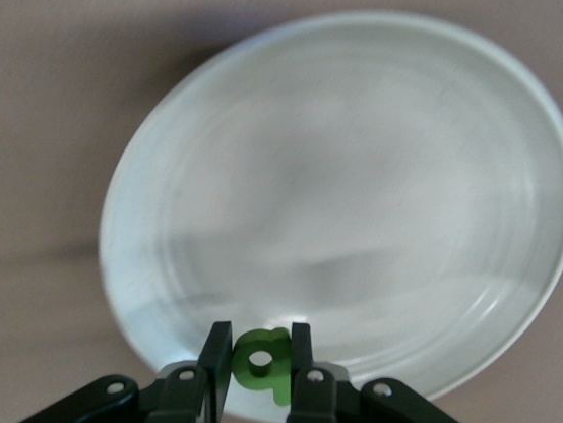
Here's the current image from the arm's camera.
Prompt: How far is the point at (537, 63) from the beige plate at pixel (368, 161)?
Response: 3.1 inches

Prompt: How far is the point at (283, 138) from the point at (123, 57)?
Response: 2.7 inches

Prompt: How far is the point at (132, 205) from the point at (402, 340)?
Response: 6.1 inches

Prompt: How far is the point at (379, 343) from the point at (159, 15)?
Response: 7.4 inches

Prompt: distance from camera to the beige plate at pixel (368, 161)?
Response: 6.6 inches

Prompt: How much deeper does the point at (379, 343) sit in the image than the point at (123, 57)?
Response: 2.6 inches

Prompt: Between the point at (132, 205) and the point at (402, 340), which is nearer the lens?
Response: the point at (132, 205)

